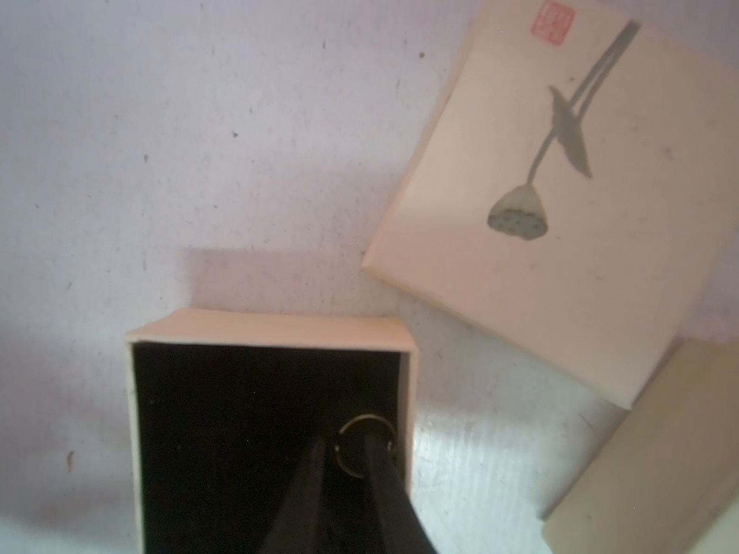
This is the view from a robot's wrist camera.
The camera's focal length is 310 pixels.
the counter at (58, 167) observed depth: 4.5 inches
measured depth of the spot at pixel (356, 304): 4.7 inches
the spot at pixel (677, 516) range from camera: 3.6 inches
the spot at pixel (348, 237) depth value: 4.6 inches
Distance (the spot at pixel (677, 516), the counter at (58, 167)): 9.1 inches
the spot at pixel (439, 432)–the spot at pixel (344, 40) distance: 5.6 inches
